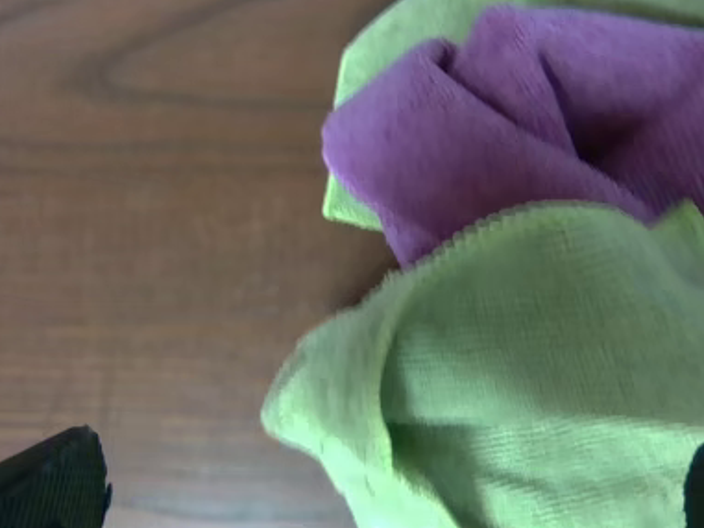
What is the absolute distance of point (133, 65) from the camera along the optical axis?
28.5 centimetres

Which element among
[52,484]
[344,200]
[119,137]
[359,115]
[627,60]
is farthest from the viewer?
[119,137]

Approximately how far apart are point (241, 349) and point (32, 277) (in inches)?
4.08

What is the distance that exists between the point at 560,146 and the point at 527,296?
0.049 meters

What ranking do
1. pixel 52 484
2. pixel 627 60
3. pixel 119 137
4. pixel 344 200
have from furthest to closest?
pixel 119 137 → pixel 344 200 → pixel 627 60 → pixel 52 484

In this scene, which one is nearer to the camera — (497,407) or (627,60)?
(497,407)

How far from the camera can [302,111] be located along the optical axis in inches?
10.56

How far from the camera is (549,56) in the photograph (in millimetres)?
159

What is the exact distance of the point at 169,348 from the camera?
0.265 metres

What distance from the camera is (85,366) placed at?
0.885ft

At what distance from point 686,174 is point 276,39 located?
187mm

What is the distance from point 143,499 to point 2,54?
0.719 ft

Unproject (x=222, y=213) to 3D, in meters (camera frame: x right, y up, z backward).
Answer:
(-0.056, 0.022, -0.268)

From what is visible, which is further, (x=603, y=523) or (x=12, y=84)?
(x=12, y=84)

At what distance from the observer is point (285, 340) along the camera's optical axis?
0.256 meters

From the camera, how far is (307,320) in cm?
25.5

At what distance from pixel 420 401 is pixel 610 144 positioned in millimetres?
95

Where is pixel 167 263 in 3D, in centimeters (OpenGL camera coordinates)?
(-8.1, 0.0, -27.0)

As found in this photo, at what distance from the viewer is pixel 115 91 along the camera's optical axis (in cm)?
28.5

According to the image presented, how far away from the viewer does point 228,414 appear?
257mm

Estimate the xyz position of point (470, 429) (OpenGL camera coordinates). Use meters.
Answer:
(0.036, -0.051, -0.181)

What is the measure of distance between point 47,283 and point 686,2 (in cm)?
27.3

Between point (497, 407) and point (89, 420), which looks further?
point (89, 420)
